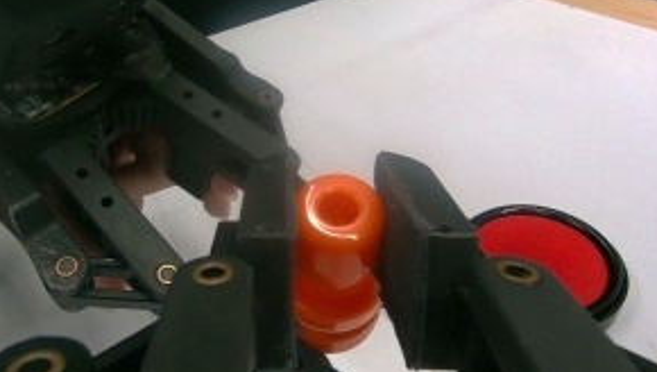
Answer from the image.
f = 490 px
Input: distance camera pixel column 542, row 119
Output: approximately 31.9 cm
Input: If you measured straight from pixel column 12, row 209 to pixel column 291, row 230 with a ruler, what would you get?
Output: approximately 7.8 cm
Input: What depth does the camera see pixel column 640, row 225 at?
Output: approximately 24.5 cm
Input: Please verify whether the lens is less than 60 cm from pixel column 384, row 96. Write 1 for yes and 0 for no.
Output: 1
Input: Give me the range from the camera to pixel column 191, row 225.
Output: approximately 27.9 cm
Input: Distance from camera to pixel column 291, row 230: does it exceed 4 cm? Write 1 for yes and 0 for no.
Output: 1
